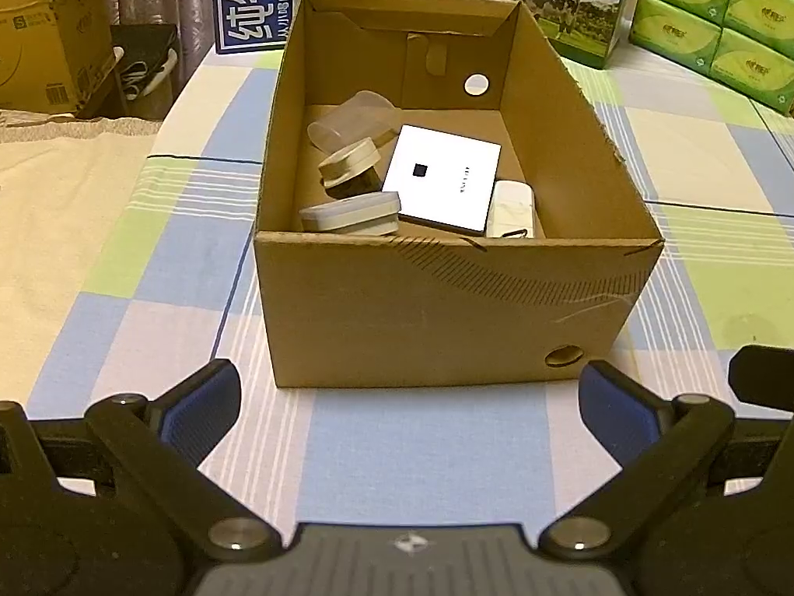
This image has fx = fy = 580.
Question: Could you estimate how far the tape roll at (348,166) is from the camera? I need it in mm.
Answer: approximately 464 millimetres

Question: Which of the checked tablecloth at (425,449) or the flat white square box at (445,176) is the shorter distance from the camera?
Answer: the checked tablecloth

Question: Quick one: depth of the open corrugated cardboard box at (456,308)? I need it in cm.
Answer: approximately 31 centimetres

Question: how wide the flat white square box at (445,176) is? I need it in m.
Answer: approximately 0.09 metres

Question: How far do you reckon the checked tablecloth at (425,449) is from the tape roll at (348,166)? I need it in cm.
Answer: approximately 23 centimetres

